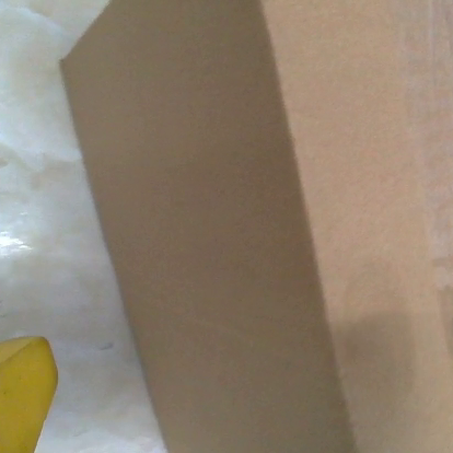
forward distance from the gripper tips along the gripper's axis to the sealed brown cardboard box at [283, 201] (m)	0.024
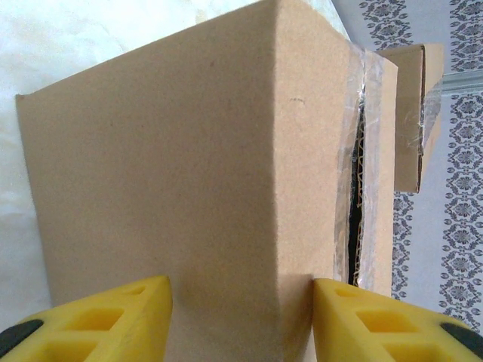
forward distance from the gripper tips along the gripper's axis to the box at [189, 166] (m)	0.009
